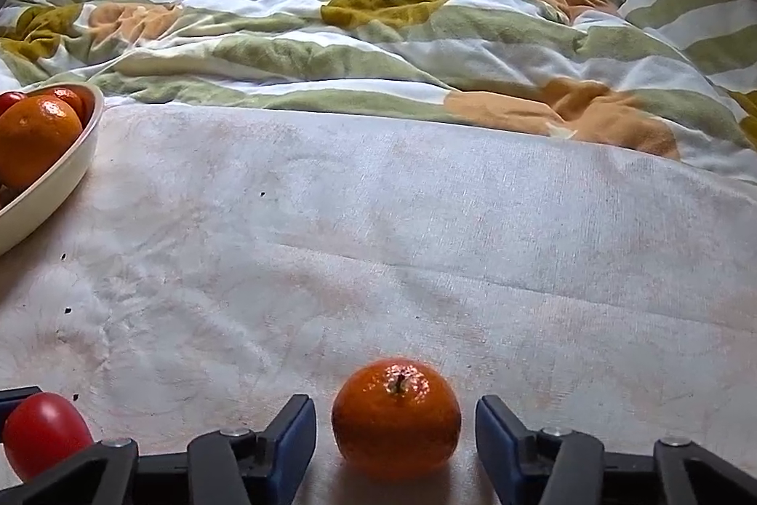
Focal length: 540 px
(1) Which is the closer of the two, the mandarin at x=397, y=414 or the bowl?
Solution: The mandarin.
(2) Say the depth of the white cloth at x=231, y=260.
Solution: 23.2 centimeters.
(3) Judging by the image, how wide do you think the mandarin at x=397, y=414 is?
Solution: 3.4 centimeters.
